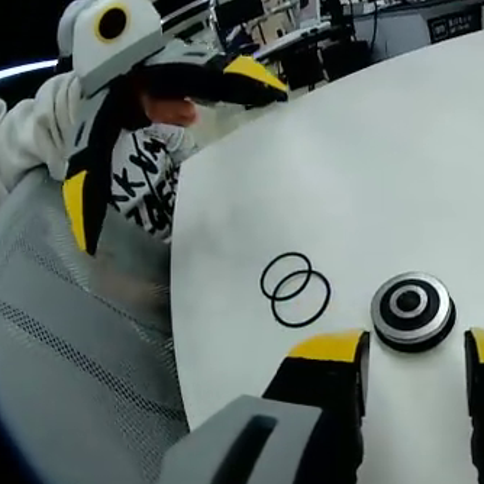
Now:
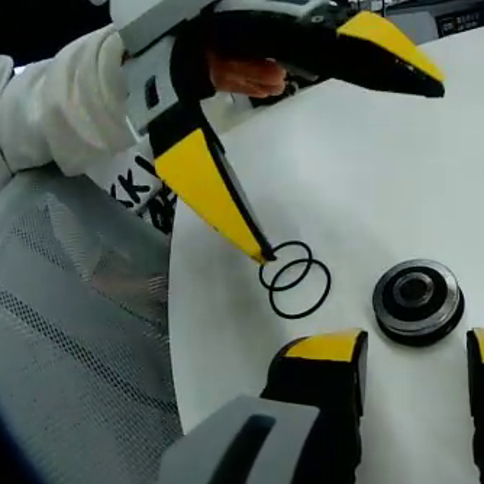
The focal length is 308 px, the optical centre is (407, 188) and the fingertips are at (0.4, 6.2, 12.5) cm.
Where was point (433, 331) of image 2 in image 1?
[428, 339]
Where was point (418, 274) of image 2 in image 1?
[412, 286]
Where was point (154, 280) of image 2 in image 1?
[156, 288]
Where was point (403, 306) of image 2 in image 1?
[399, 316]
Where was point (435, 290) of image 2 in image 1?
[429, 301]
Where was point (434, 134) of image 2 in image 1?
[424, 142]
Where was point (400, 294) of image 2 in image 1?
[397, 305]
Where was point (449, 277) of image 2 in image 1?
[442, 289]
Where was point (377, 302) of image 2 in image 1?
[375, 312]
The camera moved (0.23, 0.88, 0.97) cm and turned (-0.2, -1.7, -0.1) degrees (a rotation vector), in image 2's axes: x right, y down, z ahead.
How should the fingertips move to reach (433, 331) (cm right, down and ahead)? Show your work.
Same point in image 1: (428, 339)
Lens distortion: too large to triangulate
Estimated depth ≈ 12.4 cm
Right of the camera ≈ 1.1 cm
Down from the camera ≈ 6.2 cm
From the fingertips = (right, down, depth) − fingertips = (1.1, 6.2, 12.4) − (0.4, 6.2, 12.5) = (0.7, 0.0, -0.1) cm
Is that point where the fingertips would close? yes
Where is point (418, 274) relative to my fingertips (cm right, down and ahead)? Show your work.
Same point in image 1: (412, 286)
Lens distortion: too large to triangulate
Estimated depth ≈ 14.3 cm
Right of the camera = (x − centre x) × depth ÷ focal length = (418 − 407) × 14.3 ÷ 308 = 0.5 cm
Down from the camera = (y − centre y) × depth ÷ focal length = (274 − 188) × 14.3 ÷ 308 = 4.0 cm
From the fingertips = (right, down, depth) − fingertips = (0.5, 4.0, 14.3) − (0.4, 6.2, 12.5) = (0.1, -2.2, 1.8) cm
Is that point where the fingertips would close? no
